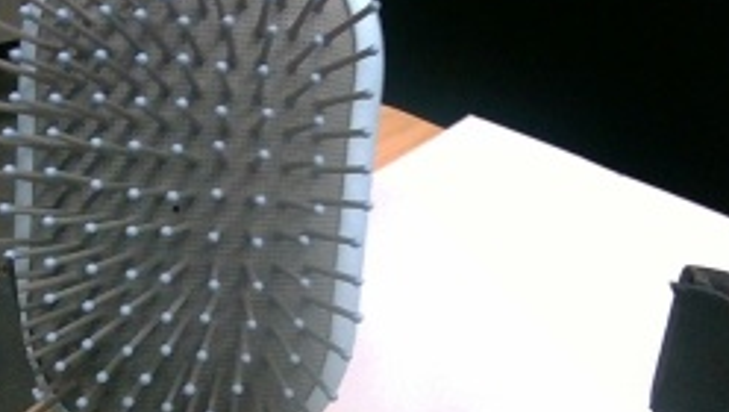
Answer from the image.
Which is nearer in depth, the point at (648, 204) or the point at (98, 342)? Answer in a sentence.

The nearer to the camera, of the point at (648, 204) and the point at (98, 342), is the point at (98, 342).

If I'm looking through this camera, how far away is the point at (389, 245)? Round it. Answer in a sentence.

The point at (389, 245) sits 39 centimeters from the camera.

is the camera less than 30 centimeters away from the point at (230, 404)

Yes.

